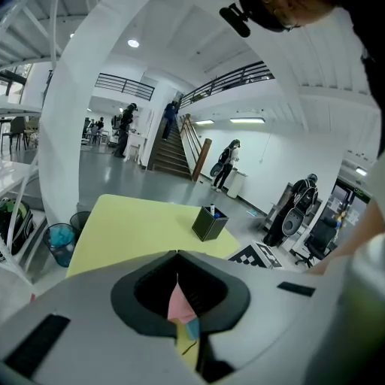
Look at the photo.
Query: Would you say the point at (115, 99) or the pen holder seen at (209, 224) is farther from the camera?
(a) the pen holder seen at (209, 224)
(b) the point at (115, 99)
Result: (b)
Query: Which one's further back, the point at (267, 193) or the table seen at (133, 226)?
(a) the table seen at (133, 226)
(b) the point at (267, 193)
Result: (b)
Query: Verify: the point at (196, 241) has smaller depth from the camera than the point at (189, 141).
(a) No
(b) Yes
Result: (b)
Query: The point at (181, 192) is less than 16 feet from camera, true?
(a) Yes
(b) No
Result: (a)
